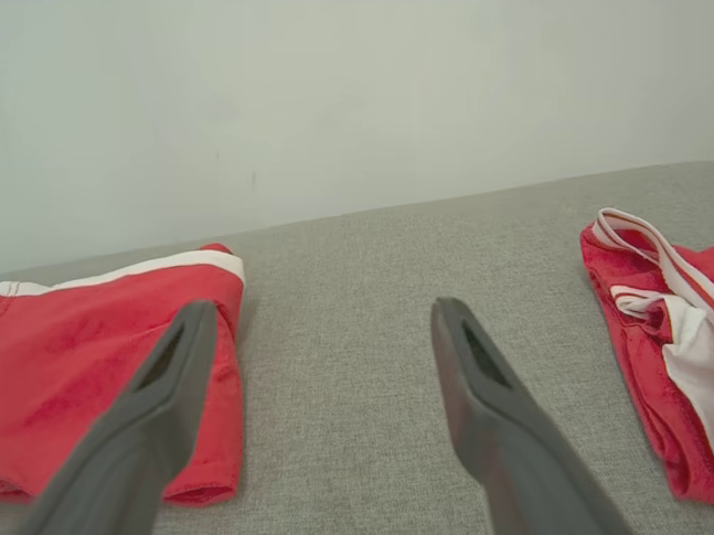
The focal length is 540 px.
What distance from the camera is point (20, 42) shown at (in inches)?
22.56

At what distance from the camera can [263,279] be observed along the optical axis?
38.5 cm

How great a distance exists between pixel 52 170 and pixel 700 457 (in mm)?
680

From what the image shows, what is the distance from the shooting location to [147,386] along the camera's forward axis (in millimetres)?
85

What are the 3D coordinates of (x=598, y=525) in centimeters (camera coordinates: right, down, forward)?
(2.9, 3.1, 6.3)

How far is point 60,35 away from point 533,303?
0.552m

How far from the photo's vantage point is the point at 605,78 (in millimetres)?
587

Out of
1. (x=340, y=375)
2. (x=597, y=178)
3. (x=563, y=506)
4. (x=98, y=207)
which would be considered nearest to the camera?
(x=563, y=506)

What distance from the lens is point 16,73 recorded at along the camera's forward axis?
587 millimetres

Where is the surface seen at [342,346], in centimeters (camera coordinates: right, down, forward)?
(-0.8, 4.5, 30.3)

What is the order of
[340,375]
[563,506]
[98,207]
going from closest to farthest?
1. [563,506]
2. [340,375]
3. [98,207]

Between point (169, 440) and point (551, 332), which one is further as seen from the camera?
point (551, 332)

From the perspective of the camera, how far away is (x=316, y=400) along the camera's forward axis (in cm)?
27.1

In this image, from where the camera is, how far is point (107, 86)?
1.949ft

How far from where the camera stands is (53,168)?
63.5 centimetres

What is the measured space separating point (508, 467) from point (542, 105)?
1.938 ft

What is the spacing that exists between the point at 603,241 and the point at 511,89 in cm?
33.1

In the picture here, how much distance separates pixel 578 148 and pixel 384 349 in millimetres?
437

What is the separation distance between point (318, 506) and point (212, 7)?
20.14 inches

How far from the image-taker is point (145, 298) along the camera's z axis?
29.1 cm

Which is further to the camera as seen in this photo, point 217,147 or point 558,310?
point 217,147

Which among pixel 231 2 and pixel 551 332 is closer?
pixel 551 332

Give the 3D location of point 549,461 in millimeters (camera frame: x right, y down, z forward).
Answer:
(26, 26, 72)
